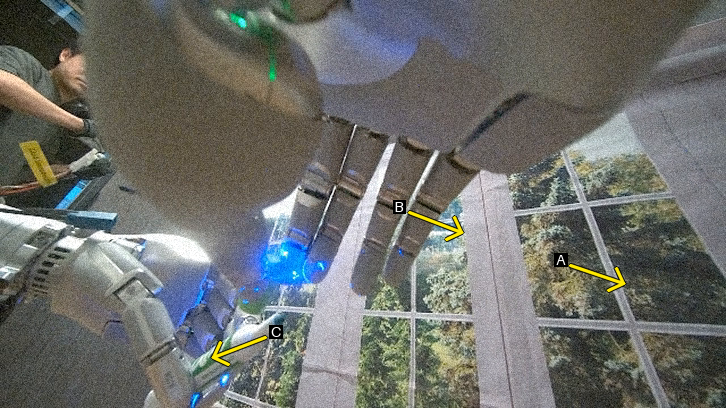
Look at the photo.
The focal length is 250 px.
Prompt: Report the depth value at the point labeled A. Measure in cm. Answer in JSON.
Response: {"value_cm": 40.0}

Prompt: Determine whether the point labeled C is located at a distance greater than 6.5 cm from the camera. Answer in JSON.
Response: {"value": true}

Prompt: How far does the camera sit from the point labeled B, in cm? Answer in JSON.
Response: {"value_cm": 57.5}

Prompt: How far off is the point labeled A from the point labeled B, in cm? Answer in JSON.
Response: {"value_cm": 26.0}

